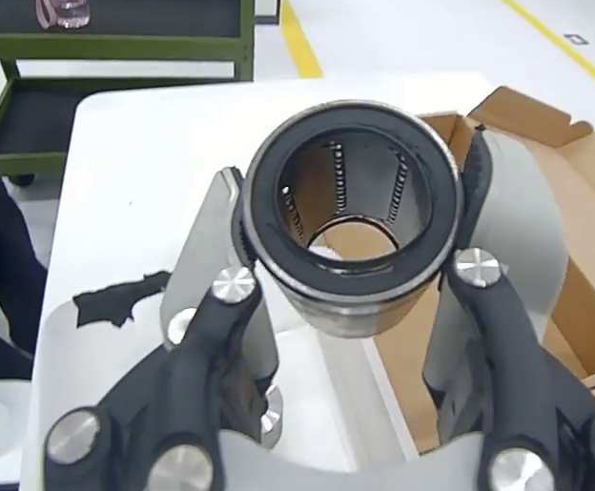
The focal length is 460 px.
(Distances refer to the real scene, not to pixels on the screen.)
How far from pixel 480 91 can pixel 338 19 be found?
1.598m

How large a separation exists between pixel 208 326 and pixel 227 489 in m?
0.029

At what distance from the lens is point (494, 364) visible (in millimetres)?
73

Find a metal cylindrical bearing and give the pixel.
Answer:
(352, 216)

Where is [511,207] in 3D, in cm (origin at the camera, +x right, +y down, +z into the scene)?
(4.6, -0.8, 9.5)

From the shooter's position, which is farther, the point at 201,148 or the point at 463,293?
the point at 201,148

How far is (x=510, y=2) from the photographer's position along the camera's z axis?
2.239m

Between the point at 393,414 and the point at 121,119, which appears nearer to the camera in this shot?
the point at 393,414

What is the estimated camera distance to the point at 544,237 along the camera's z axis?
9.4cm

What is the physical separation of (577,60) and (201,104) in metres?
2.029

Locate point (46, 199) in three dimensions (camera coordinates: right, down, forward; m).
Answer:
(-0.672, -0.126, 1.318)

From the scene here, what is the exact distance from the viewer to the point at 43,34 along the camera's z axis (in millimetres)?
931

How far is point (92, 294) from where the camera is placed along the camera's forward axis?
12.68 inches

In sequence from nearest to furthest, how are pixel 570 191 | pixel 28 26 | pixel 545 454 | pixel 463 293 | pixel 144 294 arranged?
pixel 545 454, pixel 463 293, pixel 144 294, pixel 570 191, pixel 28 26

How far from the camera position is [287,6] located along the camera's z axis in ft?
6.794

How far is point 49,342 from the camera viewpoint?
0.314 metres

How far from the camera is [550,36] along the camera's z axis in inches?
79.50

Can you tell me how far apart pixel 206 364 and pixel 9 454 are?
62.7 cm
